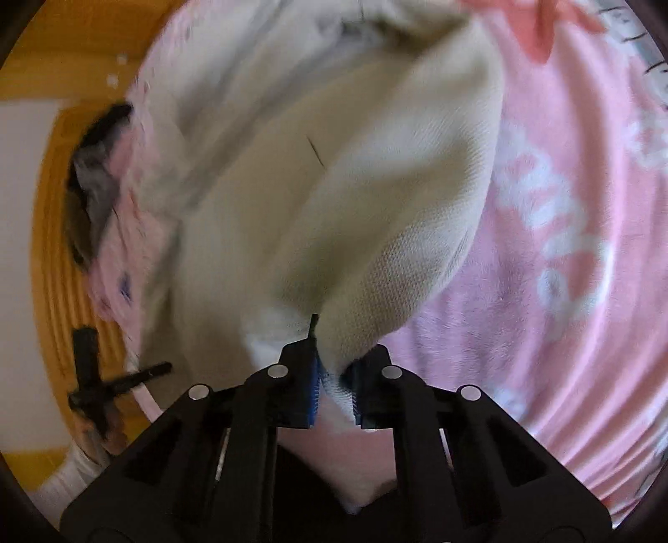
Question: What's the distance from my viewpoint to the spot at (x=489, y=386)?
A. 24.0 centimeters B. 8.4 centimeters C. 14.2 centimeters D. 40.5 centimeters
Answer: C

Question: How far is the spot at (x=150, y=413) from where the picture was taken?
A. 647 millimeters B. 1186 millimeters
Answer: A

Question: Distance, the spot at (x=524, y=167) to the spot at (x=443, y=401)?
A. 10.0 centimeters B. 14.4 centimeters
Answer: B

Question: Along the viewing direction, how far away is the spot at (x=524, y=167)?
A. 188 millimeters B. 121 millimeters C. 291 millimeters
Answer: B

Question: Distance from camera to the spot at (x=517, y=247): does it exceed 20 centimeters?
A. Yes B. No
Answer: B

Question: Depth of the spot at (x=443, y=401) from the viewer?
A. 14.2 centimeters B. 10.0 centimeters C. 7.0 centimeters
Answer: C

